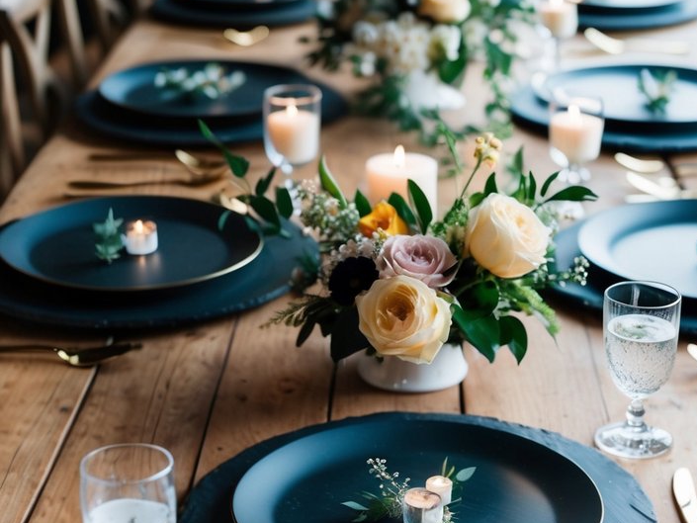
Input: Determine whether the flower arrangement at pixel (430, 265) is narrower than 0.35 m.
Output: Yes.
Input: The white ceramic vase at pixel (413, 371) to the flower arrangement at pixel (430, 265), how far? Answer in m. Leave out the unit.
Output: 0.14
